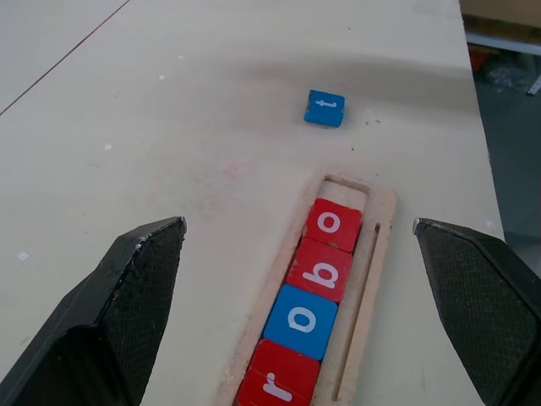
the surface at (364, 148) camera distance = 0.252 meters
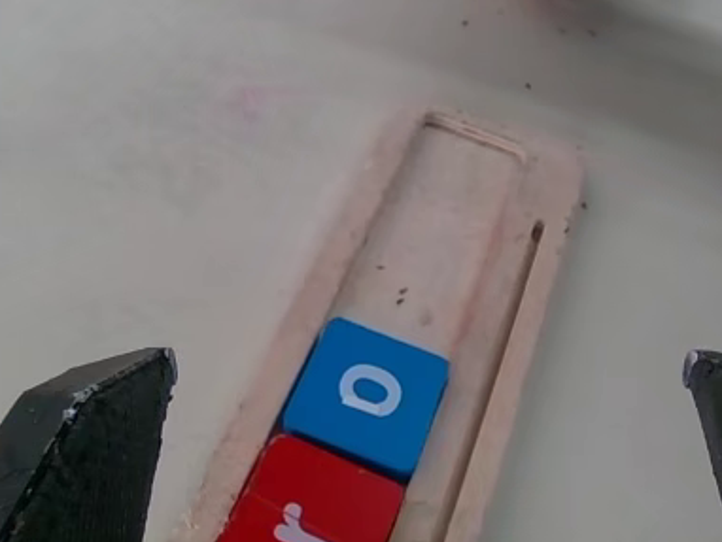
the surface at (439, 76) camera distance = 0.239 meters
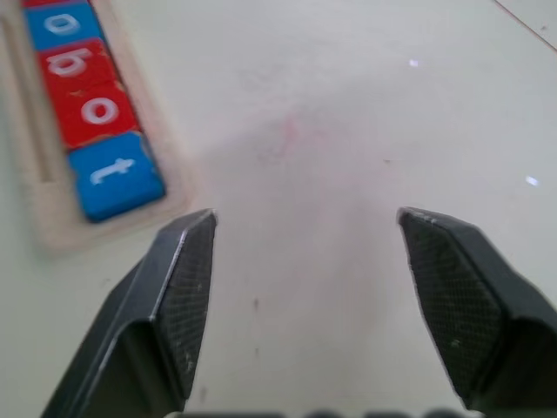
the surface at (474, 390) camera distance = 0.066 meters
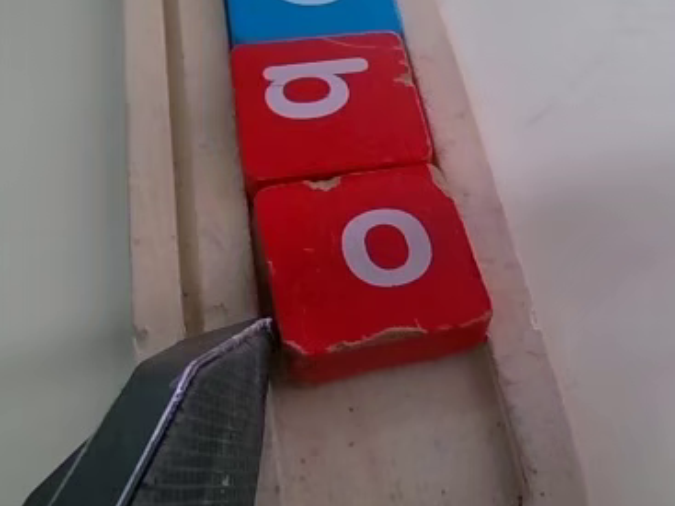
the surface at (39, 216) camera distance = 0.125 meters
